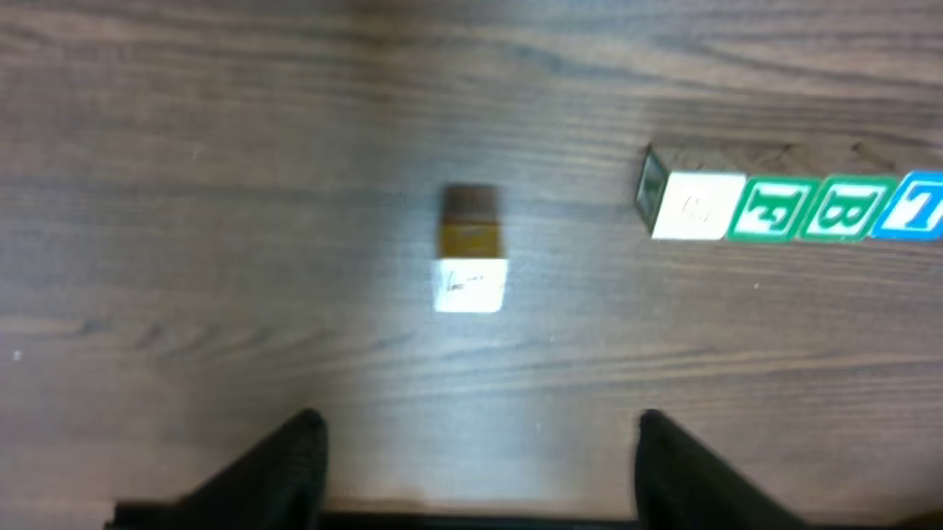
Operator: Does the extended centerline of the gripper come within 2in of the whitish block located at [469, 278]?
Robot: yes
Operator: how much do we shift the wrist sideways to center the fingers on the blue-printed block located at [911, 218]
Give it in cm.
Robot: right by 18.0cm
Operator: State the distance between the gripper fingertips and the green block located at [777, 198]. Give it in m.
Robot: 0.165m
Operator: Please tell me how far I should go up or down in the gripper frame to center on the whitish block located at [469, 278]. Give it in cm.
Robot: down by 2.6cm
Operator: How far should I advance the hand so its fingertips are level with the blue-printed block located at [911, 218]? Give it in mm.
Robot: 113mm
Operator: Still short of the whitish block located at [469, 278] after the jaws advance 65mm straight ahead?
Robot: yes
